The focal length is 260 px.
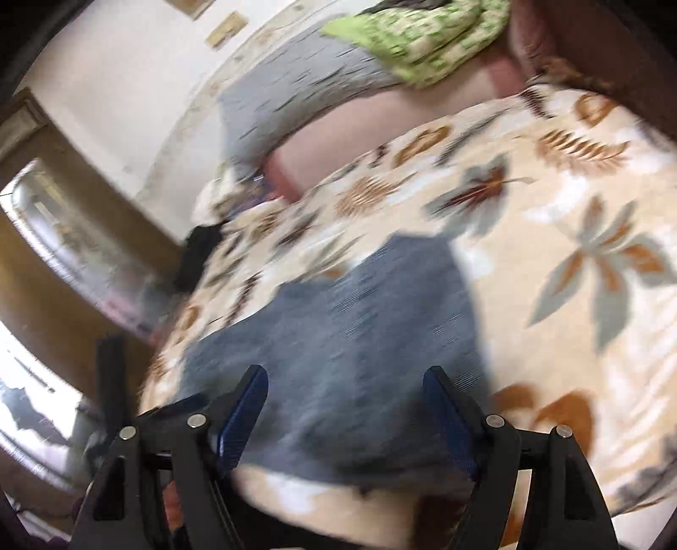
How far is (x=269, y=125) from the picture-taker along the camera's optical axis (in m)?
0.591

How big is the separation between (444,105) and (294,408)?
67.8 centimetres

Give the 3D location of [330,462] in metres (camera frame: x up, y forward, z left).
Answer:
(-0.134, 0.181, 0.010)

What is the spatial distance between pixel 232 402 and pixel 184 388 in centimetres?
37.3

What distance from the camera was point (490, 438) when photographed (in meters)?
0.062

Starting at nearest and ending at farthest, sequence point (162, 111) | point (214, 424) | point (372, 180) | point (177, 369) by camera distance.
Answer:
point (214, 424)
point (372, 180)
point (177, 369)
point (162, 111)

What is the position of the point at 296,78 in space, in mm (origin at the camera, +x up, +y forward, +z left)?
(582, 495, 122)

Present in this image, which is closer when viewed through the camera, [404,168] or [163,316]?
[404,168]

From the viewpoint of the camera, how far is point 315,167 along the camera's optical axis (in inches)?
26.44

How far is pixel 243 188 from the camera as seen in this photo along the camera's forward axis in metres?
0.768

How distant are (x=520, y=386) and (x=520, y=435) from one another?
0.338 ft

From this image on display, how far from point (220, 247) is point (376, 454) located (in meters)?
0.931

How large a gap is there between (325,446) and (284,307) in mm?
207

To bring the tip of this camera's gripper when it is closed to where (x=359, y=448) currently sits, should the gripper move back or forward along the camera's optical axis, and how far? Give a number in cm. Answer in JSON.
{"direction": "forward", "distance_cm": 4.8}

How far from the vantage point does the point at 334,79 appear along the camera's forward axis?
0.468 meters

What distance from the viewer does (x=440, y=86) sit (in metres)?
0.427

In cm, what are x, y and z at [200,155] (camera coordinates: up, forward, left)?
(66.6, 93.9, 66.3)

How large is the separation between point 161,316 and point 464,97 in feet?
5.060

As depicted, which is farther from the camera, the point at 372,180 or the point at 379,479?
the point at 372,180

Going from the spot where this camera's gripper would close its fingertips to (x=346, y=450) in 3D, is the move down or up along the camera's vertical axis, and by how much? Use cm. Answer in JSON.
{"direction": "down", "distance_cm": 8.5}

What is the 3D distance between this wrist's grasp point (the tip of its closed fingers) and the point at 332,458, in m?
0.109

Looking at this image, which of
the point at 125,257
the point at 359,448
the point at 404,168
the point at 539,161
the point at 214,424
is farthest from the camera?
the point at 125,257

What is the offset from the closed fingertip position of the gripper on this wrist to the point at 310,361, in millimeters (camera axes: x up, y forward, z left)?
(-29, 138, 35)

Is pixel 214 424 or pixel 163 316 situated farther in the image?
pixel 163 316

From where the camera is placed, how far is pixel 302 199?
2.262 feet

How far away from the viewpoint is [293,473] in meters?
0.189

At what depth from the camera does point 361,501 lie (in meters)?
0.161
